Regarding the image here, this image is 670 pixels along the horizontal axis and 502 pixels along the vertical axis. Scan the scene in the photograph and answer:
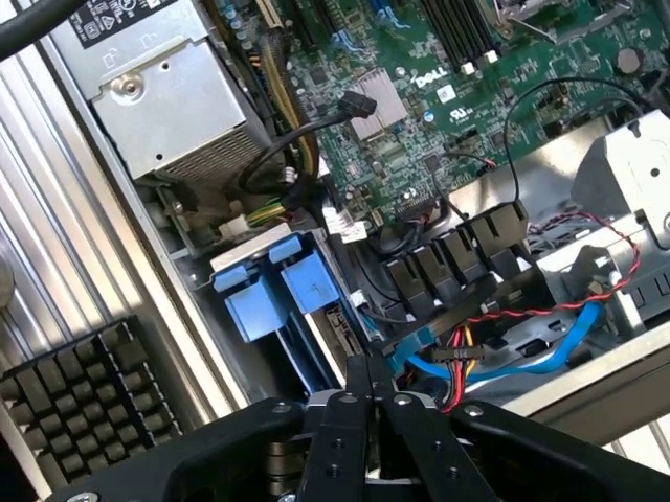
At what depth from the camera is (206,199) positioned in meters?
0.265

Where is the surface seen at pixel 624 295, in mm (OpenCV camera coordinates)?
(148, 20, 208)

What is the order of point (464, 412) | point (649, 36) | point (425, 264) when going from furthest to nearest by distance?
1. point (649, 36)
2. point (425, 264)
3. point (464, 412)

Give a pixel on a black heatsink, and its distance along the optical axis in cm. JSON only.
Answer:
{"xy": [89, 392], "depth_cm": 33.6}

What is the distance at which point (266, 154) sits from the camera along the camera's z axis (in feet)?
0.851

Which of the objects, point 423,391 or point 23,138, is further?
point 23,138

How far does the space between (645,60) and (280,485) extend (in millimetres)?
424

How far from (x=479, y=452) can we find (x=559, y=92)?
1.083 ft

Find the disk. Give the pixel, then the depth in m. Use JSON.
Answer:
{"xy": [337, 333], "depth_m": 0.220}

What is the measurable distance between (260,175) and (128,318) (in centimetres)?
17.1

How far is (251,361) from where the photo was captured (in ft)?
0.812

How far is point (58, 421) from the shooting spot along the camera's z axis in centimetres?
34.1

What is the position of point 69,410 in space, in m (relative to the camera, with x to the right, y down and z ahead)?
(-0.221, 0.130, 0.340)

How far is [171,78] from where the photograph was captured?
0.637ft

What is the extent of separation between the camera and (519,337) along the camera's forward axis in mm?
271

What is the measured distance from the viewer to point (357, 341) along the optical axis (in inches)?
8.76

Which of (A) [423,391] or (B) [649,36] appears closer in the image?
(A) [423,391]

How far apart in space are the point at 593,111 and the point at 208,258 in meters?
0.331

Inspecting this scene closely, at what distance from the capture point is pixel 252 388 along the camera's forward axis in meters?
0.232
